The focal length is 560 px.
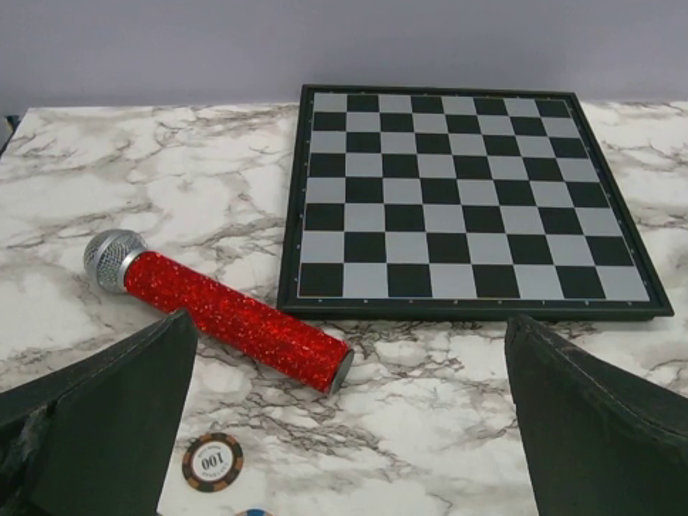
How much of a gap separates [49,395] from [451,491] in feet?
1.054

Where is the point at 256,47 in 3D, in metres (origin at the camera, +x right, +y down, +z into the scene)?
(-0.094, -0.229, 0.609)

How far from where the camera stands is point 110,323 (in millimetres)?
449

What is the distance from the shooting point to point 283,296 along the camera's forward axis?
440mm

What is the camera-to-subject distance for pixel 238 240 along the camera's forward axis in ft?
1.667

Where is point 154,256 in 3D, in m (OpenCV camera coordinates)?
(-0.148, -0.001, 0.442)

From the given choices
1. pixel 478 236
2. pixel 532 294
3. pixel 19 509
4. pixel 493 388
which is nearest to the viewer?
pixel 19 509

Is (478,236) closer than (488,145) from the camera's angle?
Yes

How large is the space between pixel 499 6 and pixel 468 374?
15.63 inches

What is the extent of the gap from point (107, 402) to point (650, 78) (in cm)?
72.1

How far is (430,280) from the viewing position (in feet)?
1.482

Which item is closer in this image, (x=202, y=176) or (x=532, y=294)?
(x=532, y=294)

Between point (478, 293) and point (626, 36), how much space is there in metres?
0.384

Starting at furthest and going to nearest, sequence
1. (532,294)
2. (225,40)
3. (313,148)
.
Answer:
(225,40)
(313,148)
(532,294)

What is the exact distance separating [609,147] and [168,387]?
23.51 inches

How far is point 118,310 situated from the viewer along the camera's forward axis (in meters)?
0.458

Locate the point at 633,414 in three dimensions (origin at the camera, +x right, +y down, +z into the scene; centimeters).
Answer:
(4.2, 2.3, 7.9)

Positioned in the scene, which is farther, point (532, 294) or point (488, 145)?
point (488, 145)

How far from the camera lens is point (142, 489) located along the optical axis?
0.387 ft

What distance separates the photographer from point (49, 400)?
0.297ft

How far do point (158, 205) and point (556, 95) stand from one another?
1.485 ft

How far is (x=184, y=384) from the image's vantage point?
14.4 centimetres

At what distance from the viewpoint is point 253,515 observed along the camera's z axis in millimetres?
352
